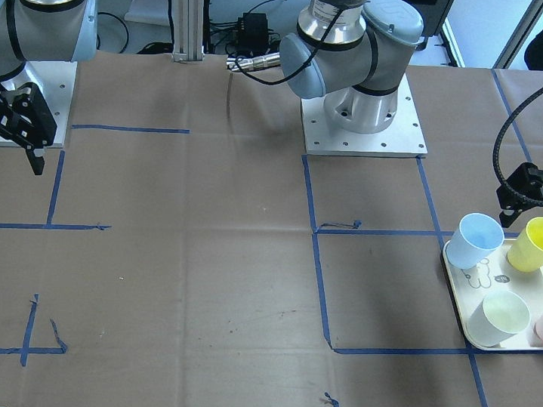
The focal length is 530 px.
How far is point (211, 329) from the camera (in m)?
0.872
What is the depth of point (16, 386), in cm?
81.2
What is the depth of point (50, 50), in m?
0.945
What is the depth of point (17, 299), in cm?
88.4
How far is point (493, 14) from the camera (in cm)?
263.6
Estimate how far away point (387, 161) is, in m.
1.082
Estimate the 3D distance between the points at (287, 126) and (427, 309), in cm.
47.5
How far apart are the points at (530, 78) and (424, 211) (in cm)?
51.3
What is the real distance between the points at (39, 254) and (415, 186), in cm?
73.2
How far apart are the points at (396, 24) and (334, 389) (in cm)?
63.4
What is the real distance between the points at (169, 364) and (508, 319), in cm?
55.8
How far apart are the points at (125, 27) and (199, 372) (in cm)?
193.9
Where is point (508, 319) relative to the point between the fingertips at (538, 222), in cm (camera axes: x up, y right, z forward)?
-14.2, 5.2, 17.0
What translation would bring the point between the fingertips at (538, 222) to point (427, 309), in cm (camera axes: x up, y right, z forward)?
-12.9, -6.1, 22.2
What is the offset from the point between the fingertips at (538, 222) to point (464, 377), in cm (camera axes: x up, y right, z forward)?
-23.7, -2.2, 16.5
